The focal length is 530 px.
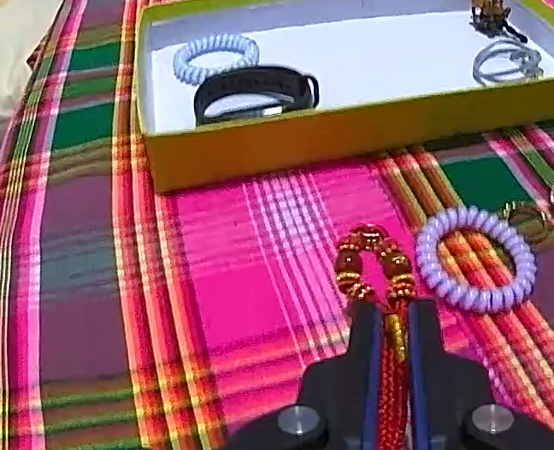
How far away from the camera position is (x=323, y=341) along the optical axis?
0.627 ft

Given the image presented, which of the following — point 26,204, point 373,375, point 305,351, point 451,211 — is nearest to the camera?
point 373,375

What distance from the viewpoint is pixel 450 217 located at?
21.9cm

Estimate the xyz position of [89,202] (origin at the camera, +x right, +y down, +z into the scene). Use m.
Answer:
(-0.090, -0.009, 0.241)

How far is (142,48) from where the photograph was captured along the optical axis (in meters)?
0.29

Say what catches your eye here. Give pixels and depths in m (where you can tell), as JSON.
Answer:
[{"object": "small brown charm", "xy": [489, 11], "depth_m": 0.332}, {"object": "yellow-green box", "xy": [382, 131], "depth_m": 0.247}, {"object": "white coil bracelet", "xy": [215, 56]}, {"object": "grey hair tie", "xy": [506, 62]}, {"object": "black band", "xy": [256, 94]}]

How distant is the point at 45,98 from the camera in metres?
0.30

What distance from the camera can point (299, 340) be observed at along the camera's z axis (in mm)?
192

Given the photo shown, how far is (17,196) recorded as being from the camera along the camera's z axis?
0.815ft

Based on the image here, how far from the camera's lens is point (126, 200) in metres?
0.24

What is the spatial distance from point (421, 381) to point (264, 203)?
0.16 meters

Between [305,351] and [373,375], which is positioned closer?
[373,375]

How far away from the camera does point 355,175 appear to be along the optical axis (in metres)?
0.25

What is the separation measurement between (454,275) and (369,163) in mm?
74

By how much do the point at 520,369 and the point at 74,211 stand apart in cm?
20.3

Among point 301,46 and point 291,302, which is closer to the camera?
point 291,302

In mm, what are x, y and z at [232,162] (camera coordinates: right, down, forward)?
(-20, -28, 240)
